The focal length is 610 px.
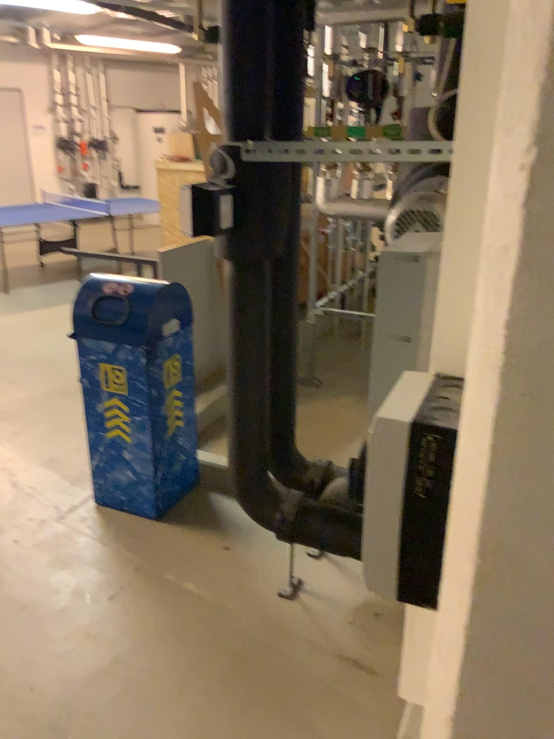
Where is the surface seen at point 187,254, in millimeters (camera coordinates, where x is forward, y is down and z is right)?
(4199, -736, -605)

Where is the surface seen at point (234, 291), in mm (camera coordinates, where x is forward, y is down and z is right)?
(2012, -229, -138)

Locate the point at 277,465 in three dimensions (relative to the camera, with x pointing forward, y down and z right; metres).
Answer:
(2.48, 0.42, 0.00)

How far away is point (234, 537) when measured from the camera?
270 cm

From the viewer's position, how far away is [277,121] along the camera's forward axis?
2072 mm

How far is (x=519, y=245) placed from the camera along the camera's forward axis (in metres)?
0.51

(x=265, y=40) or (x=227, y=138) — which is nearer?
(x=227, y=138)

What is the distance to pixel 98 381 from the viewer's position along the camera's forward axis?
269 cm

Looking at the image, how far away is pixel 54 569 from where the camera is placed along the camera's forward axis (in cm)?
248

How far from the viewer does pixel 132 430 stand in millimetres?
2695

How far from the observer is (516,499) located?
0.58 m

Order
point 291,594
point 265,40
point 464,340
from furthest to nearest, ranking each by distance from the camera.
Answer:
1. point 291,594
2. point 265,40
3. point 464,340

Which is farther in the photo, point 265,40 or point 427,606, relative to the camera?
point 265,40

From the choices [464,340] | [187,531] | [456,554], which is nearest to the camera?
[456,554]

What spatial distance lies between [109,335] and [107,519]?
2.86 feet

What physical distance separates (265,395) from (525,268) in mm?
1872

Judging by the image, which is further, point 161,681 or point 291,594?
point 291,594

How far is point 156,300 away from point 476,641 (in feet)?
6.92

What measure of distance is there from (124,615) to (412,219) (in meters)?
1.77

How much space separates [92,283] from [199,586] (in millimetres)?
1345

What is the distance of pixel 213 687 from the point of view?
1.97 m

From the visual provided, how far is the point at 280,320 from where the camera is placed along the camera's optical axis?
233 cm

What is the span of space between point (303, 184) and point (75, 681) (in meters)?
2.78
